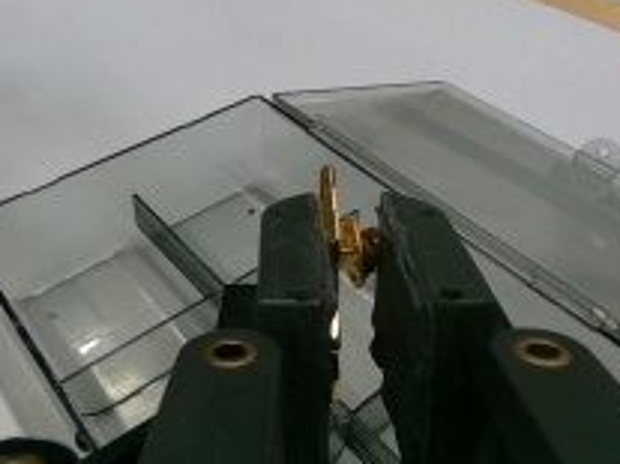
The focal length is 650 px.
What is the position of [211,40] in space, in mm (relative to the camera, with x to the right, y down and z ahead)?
(-59, -115, 384)

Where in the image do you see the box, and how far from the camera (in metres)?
(154, 252), 0.254 metres

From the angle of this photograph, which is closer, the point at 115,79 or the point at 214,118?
the point at 214,118

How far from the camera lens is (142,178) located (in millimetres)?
239

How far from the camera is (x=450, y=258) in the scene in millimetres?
82

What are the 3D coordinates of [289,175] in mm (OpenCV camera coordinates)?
(-10, -26, 290)

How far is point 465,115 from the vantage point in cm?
33.0

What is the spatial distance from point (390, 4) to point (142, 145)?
0.833ft

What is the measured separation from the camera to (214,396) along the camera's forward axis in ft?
0.203

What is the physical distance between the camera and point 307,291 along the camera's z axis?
0.078m

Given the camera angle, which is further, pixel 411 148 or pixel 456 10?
pixel 456 10

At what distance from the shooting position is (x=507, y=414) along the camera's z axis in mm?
64

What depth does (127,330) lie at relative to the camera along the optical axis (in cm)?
22.8

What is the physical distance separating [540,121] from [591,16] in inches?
7.32

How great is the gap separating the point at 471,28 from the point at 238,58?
148mm

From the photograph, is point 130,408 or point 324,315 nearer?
point 324,315

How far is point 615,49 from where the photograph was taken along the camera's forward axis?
0.387 meters

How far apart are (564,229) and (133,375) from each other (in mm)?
179
